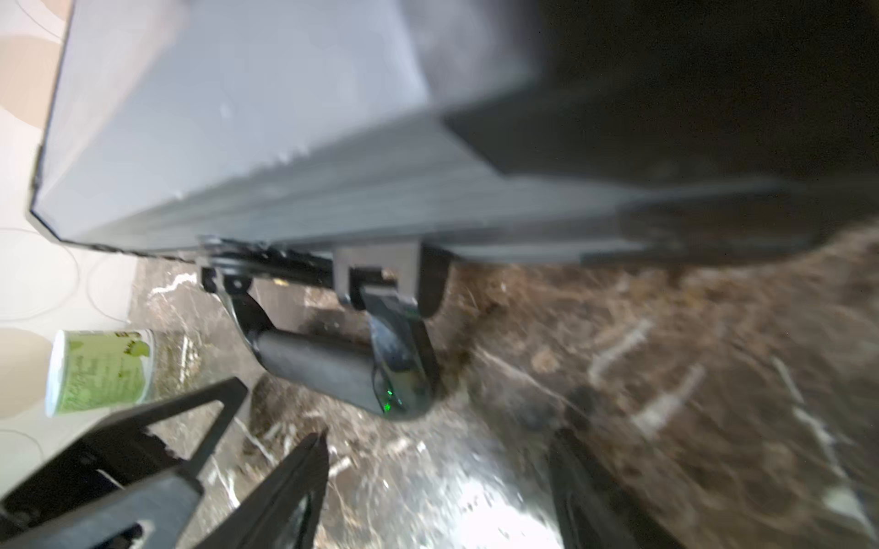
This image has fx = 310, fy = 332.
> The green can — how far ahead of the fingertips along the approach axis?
about 16.3 cm
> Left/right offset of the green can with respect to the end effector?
left by 32.6 cm
